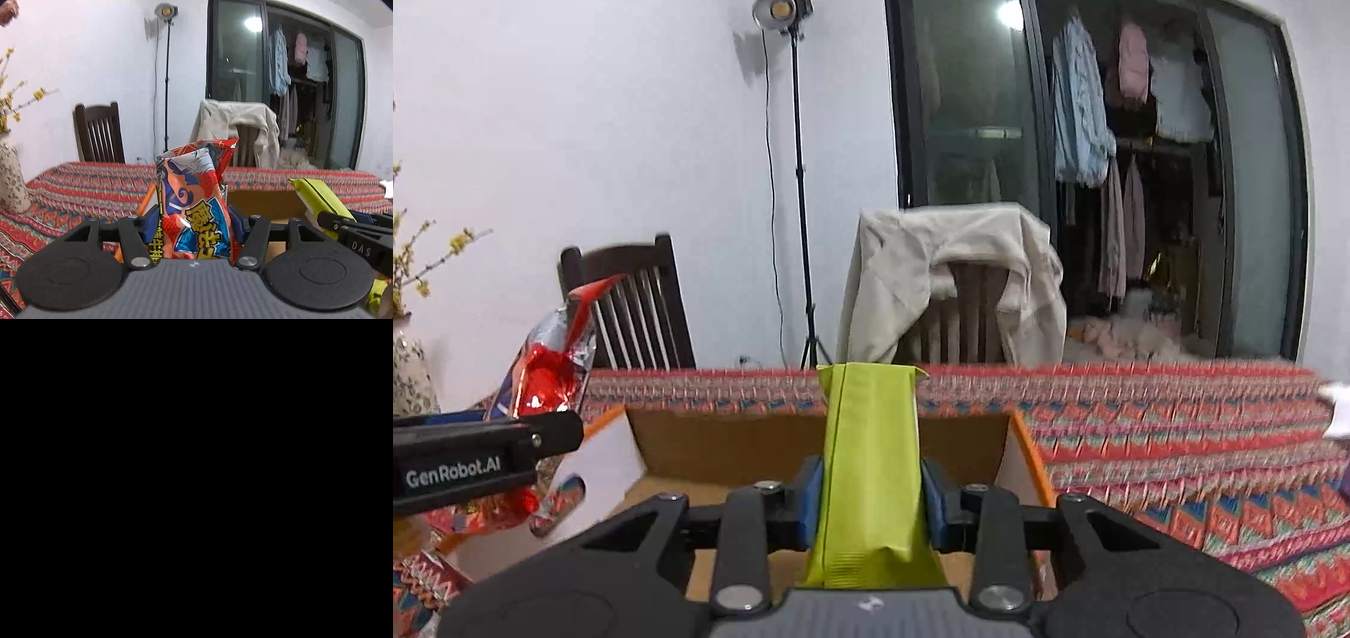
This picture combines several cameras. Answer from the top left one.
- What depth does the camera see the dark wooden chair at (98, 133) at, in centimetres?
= 82.6
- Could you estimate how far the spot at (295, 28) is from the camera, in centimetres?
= 185.1
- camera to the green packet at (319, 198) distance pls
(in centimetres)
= 18.3
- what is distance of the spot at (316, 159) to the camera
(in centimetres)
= 310.8
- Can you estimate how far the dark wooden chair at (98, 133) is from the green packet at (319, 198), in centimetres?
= 92.6
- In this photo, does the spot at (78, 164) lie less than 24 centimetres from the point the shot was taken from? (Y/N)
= N
